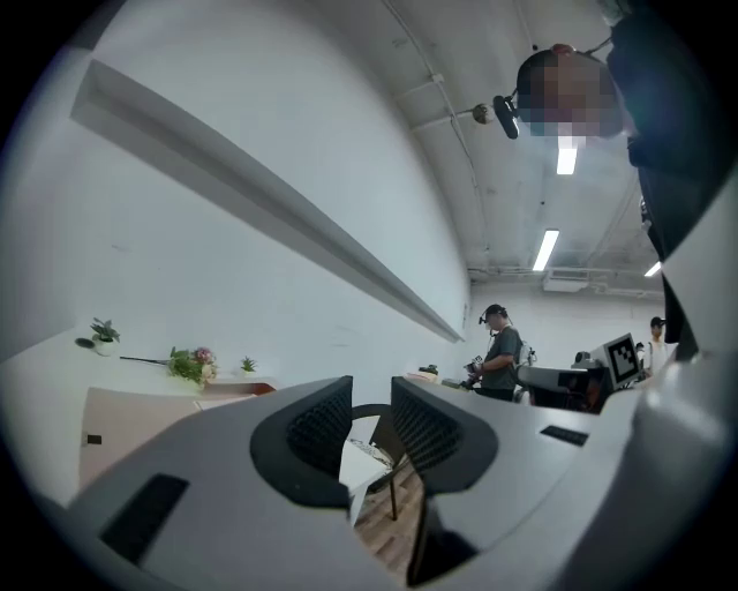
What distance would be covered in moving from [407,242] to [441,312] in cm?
115.5

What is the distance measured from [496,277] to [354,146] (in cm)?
463.6

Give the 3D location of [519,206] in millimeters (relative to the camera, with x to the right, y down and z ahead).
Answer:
(2288, -1369, 2031)

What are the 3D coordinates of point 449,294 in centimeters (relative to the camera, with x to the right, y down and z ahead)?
(112.8, 0.6, 239.8)

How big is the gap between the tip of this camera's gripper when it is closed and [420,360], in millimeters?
2157

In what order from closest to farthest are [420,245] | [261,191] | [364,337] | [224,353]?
1. [224,353]
2. [261,191]
3. [364,337]
4. [420,245]

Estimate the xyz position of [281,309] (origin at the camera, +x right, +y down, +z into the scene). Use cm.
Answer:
(-39.1, 6.8, 71.2)

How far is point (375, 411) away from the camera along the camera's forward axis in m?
0.967

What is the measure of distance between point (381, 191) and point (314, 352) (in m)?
1.034

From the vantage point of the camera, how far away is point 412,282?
1.385 meters

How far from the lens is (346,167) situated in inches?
30.01

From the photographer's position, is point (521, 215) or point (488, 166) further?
point (521, 215)

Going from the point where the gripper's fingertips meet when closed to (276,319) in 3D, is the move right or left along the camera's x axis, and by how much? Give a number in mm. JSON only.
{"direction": "left", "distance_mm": 417}

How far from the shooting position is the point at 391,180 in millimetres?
1104

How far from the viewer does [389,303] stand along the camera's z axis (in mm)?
1417

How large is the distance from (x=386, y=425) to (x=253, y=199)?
137.1 cm

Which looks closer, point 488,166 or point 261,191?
point 261,191

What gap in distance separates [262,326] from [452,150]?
2.441m

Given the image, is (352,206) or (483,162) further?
(483,162)

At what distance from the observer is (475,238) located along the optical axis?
9.516 feet

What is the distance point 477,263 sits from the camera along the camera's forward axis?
3.645m

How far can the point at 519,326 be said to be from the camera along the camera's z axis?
3442 millimetres

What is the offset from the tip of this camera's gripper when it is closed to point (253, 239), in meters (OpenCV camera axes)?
(-0.479, -0.273, 0.489)

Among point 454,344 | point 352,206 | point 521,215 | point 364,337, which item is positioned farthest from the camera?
point 454,344

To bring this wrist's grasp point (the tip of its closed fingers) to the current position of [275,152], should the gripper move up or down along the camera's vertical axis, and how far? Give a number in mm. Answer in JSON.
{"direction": "up", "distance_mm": 564}

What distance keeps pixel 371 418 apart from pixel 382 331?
24.69 inches

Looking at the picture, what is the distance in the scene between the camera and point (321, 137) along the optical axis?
0.619 m
